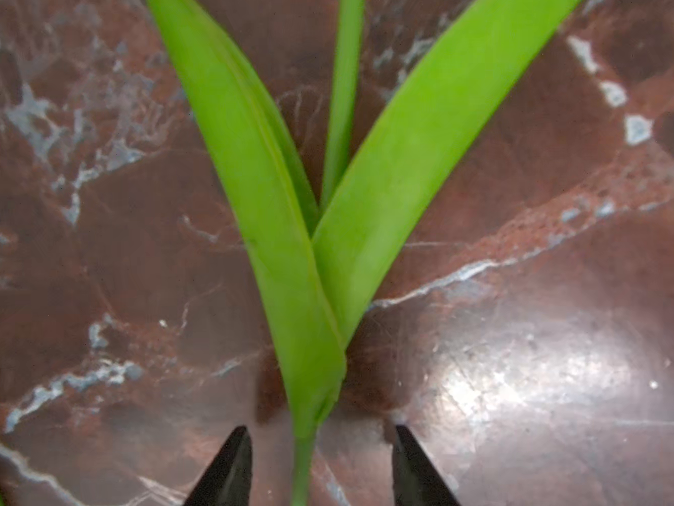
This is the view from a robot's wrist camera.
what is distance between the spot at (622, 138) and the spot at (6, 154)
(in millimeters) Roughly is fine. Number only.
Answer:
153
The spot at (243, 473) is less than 200 millimeters from camera, true? Return a boolean.
Answer:
True
Say the depth of the spot at (256, 28). (in millimeters) Roughly is fine. Number only.
Answer:
78
From the camera, how far is the spot at (49, 201), in millimeters? Roughly is fine. Number only.
Answer:
89
Any idea how far the spot at (243, 473) is from the spot at (439, 268), in millimeters? Roughly is fine. Number only.
Answer:
70
Depth to the spot at (6, 154), please. (in millimeters) Roughly is fine. Number only.
Answer:
87
